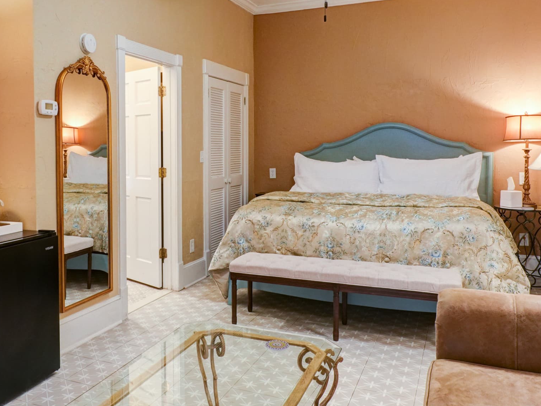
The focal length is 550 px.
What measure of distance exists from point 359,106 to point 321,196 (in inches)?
62.0

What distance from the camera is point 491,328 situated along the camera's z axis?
2098 millimetres

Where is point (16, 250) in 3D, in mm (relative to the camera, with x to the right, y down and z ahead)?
(-1261, 232, 2579)

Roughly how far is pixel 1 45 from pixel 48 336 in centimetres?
167

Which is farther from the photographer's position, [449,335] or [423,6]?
[423,6]

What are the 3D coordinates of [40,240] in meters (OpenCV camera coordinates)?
(-1.20, 0.19, 2.73)

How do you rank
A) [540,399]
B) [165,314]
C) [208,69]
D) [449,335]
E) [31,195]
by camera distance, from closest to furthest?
[540,399]
[449,335]
[31,195]
[165,314]
[208,69]

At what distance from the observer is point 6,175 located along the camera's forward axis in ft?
9.86

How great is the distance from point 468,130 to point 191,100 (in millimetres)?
2847

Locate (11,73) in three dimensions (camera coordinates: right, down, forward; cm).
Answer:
(-149, -74, 295)

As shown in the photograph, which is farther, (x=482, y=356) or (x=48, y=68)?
(x=48, y=68)

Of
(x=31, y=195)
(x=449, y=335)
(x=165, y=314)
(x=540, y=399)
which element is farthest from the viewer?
(x=165, y=314)

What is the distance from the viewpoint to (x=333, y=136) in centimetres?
621

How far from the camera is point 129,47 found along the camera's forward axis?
378cm

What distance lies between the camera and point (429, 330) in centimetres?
392

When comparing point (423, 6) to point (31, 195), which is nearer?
point (31, 195)

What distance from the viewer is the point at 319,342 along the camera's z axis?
234cm

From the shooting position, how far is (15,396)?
2626 millimetres

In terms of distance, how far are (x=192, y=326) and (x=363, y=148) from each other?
3966mm

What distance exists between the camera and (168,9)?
14.2ft

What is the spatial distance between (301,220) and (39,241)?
6.57 ft

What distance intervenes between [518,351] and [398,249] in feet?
6.17

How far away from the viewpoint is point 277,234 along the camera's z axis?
4.16 metres
